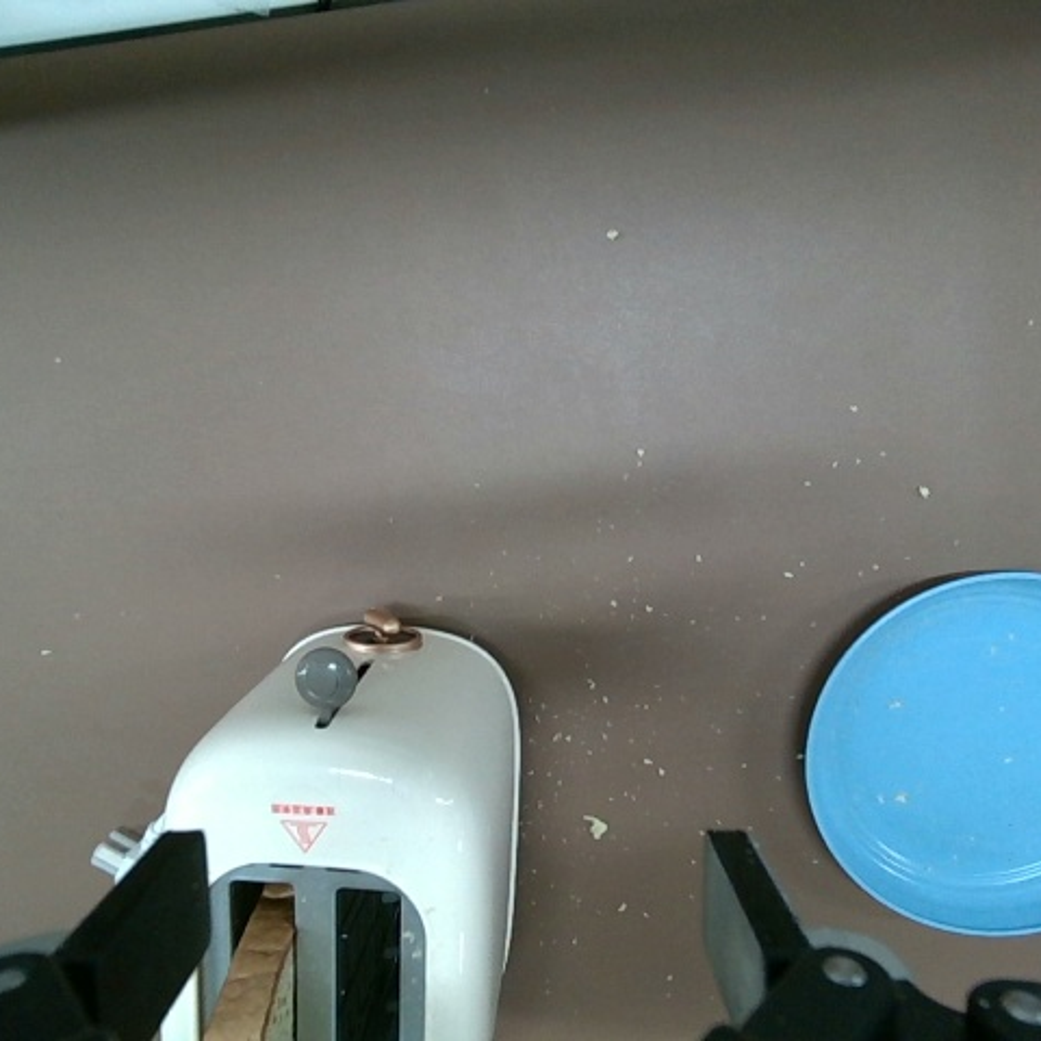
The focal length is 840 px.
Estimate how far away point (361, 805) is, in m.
0.309
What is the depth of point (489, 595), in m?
0.461
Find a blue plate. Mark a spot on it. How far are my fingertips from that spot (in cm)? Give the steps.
Where the fingertips would meet: at (459, 847), depth ≈ 16.4 cm
Blue plate: at (1005, 749), depth ≈ 44.8 cm
Forward = object depth − fingertip depth = 44.8 − 16.4 = 28.4 cm
Right of the fingertips ≈ 27.5 cm
Down from the fingertips ≈ 5.6 cm
Distance = √(forward² + right² + down²) = √(28.4² + 27.5² + 5.6²) = 39.9 cm
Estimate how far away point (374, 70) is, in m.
0.424
